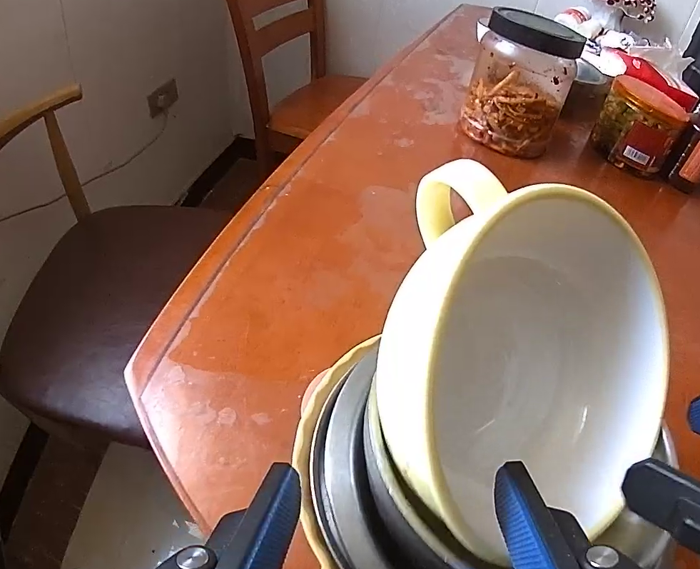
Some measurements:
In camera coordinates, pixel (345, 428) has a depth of 134 millimetres.
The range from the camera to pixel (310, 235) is 310 millimetres.
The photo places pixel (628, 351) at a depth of 138 millimetres.
